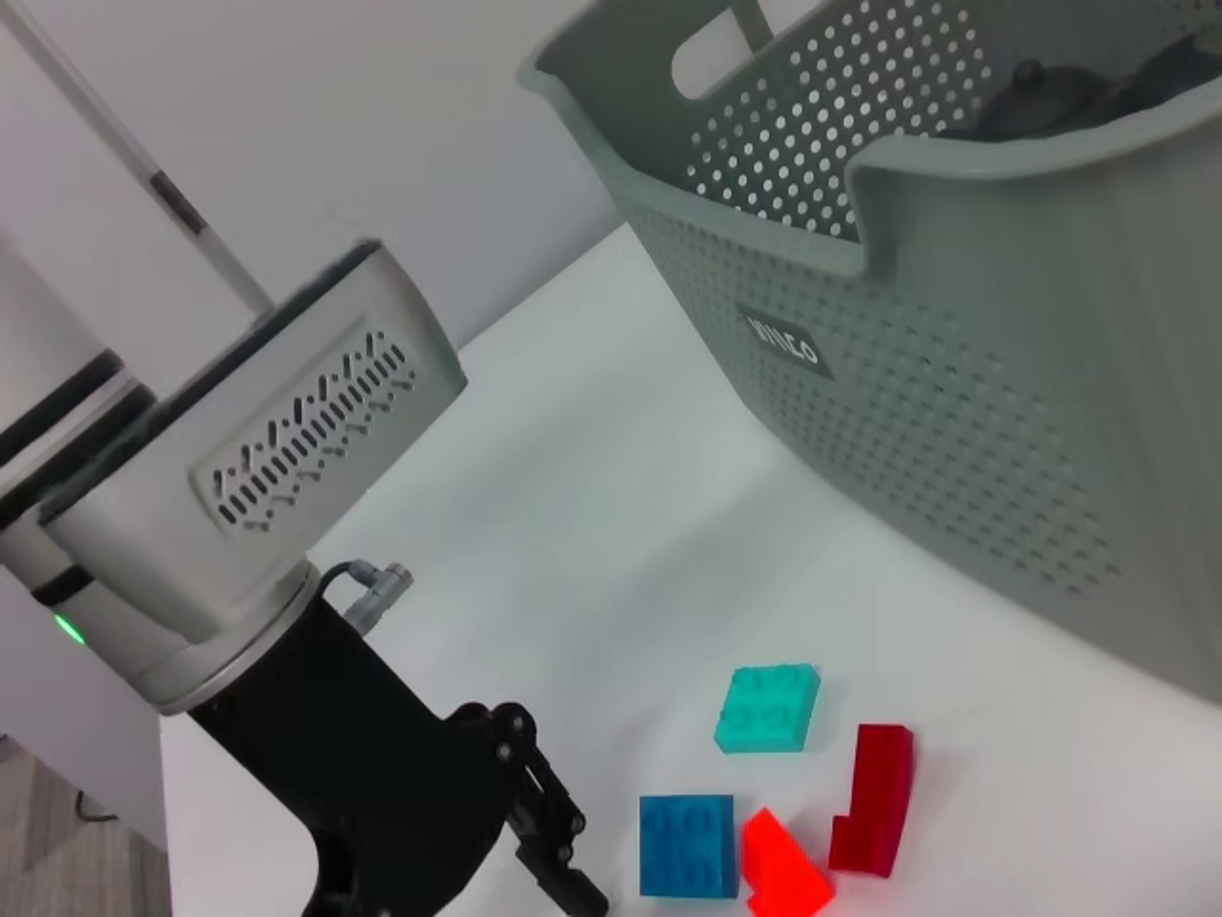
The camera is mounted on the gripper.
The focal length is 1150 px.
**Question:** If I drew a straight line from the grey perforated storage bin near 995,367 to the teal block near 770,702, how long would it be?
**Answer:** approx. 169mm

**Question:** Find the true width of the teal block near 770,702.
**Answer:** approx. 33mm

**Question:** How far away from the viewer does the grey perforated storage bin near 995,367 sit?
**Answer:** approx. 276mm

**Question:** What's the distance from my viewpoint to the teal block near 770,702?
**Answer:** approx. 403mm

